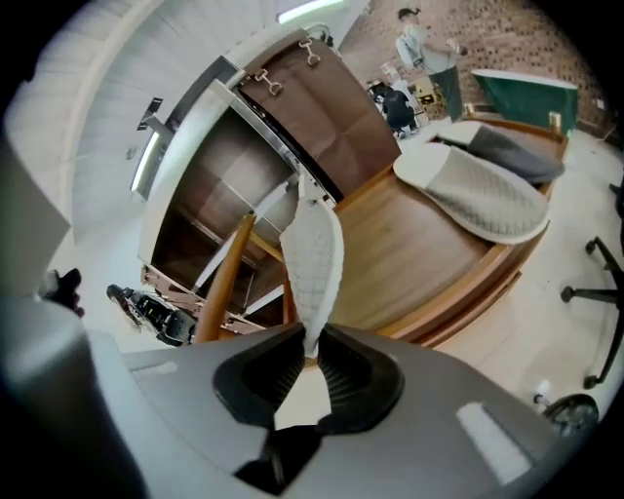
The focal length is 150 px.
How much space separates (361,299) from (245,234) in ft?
0.816

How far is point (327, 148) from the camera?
355 millimetres

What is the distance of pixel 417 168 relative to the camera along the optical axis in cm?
21.6

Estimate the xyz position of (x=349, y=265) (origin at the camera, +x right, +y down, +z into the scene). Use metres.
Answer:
(0.061, 0.025, 0.240)

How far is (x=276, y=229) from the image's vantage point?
922 mm

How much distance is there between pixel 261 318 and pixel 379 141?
1017mm

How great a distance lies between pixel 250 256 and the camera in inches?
40.11

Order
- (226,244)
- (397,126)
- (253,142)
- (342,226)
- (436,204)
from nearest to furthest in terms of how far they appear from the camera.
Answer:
(436,204) → (342,226) → (226,244) → (253,142) → (397,126)

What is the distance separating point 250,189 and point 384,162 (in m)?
0.674

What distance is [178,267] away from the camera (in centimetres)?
58.1

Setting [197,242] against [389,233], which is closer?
[389,233]

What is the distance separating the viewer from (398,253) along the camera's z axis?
0.626 ft

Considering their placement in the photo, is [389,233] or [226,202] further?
[226,202]

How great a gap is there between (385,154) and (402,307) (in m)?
0.439

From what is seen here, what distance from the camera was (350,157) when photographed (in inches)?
14.96

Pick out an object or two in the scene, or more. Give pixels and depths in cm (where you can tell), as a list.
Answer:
- low rack (409, 252): 17.9 cm
- slipper (315, 258)

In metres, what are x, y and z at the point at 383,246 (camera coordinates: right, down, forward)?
(0.109, -0.007, 0.215)

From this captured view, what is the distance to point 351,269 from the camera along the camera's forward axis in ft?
0.763
